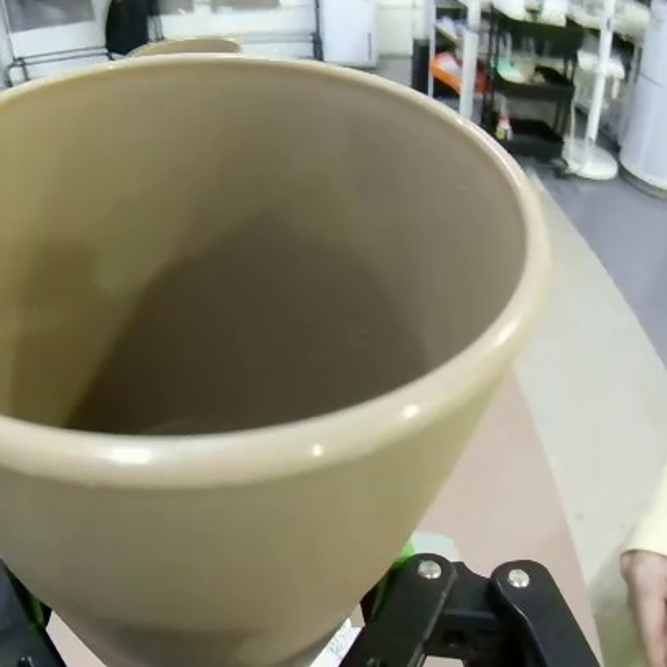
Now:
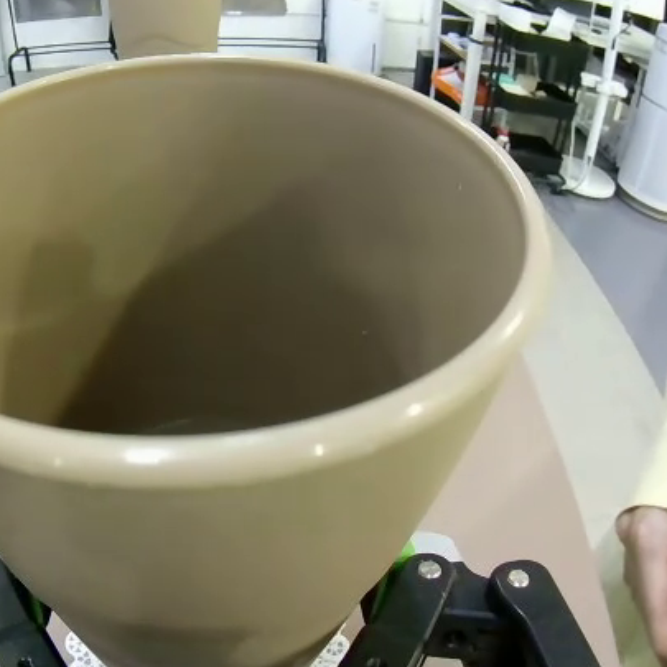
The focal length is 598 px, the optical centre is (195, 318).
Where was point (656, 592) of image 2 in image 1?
[651, 623]
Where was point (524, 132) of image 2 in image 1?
[524, 116]
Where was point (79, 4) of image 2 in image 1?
[72, 10]
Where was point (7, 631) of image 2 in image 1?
on the gripper
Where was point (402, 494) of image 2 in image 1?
on the gripper
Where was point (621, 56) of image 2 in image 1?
[617, 36]
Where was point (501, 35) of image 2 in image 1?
[496, 22]
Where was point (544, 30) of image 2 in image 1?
[539, 15]
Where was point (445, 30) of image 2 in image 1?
[439, 16]
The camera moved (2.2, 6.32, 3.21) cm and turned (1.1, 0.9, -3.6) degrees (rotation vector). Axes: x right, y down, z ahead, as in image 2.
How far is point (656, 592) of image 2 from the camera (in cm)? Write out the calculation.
Match in image 1: (651, 623)
Lens distortion: too large to triangulate
Depth ~ 21.4 cm
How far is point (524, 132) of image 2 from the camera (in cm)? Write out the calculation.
Match in image 1: (524, 116)
Lens distortion: too large to triangulate
Depth ~ 230.5 cm
